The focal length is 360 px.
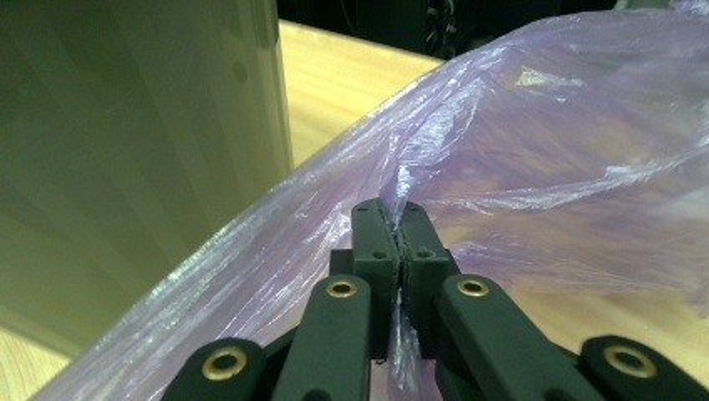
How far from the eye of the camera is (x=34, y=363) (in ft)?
0.642

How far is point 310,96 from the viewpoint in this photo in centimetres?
38.6

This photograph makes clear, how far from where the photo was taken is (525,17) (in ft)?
5.124

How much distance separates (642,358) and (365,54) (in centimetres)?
45.2

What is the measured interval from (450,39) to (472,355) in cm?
195.0

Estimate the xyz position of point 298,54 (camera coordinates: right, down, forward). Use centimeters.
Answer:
(-7.1, -18.9, 46.9)

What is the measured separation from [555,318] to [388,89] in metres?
0.274

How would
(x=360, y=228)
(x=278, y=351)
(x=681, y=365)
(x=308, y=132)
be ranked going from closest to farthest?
(x=278, y=351), (x=360, y=228), (x=681, y=365), (x=308, y=132)

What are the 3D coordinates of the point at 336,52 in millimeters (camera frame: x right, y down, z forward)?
(-22, -189, 463)

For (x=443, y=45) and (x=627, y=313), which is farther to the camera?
(x=443, y=45)

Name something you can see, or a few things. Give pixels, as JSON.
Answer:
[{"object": "thin film", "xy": [519, 167]}]

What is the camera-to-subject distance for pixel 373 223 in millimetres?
95

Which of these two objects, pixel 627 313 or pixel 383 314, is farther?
pixel 627 313

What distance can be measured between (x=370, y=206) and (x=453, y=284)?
4.6cm

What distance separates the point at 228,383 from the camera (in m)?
0.051

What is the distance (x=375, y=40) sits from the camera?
155.5 centimetres

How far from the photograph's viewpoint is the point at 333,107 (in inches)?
14.35

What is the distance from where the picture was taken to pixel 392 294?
8.1cm
